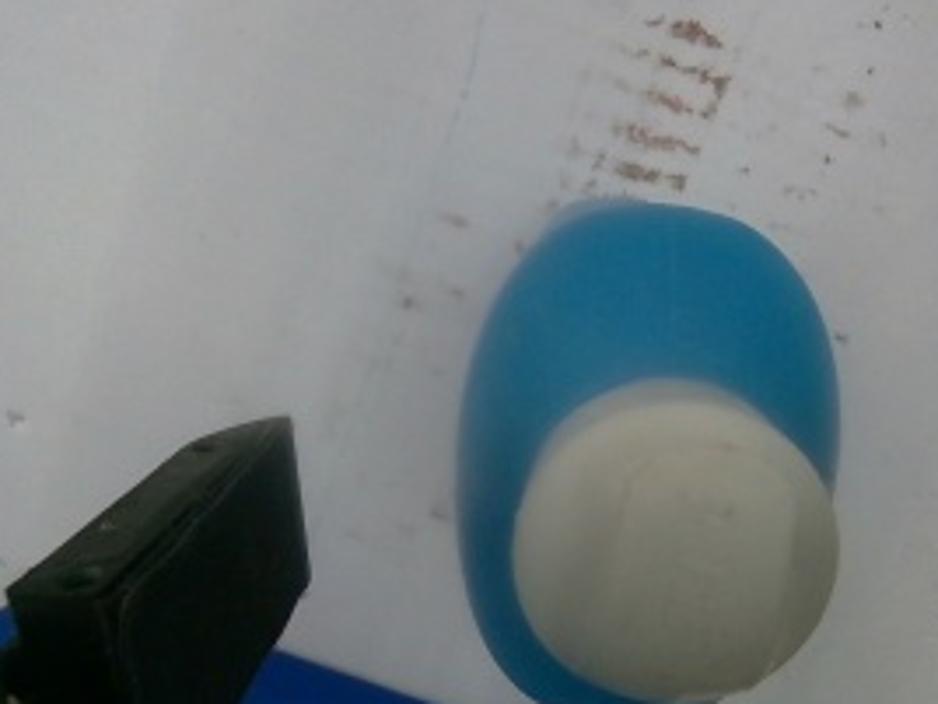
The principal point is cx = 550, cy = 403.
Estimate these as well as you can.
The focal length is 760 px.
Operator: Relative to the camera, where is the blue bottle? Axes are x right, y down, z forward; units are inches.
Robot: [0.4, 0.1, 2.8]
